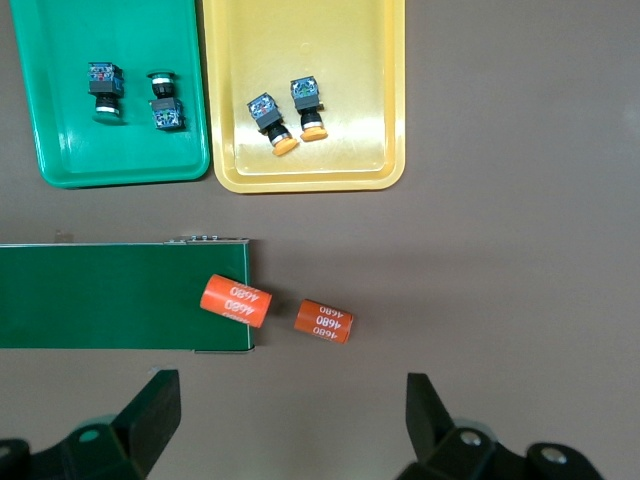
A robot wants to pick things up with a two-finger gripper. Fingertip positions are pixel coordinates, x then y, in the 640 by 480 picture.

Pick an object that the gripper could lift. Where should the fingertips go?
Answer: [[297, 306], [352, 330]]

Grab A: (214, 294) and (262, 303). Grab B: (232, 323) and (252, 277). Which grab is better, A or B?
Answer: B

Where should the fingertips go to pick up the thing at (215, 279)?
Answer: [[230, 321], [246, 276]]

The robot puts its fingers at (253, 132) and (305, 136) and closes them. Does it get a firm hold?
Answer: No

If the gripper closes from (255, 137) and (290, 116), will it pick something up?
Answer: Yes

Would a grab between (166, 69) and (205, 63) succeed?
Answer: No

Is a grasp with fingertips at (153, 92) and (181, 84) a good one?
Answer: Yes

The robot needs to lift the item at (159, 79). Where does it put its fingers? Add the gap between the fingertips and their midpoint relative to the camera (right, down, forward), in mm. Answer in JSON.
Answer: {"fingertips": [[147, 108], [187, 93]], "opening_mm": 64, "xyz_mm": [-220, -199, 546]}

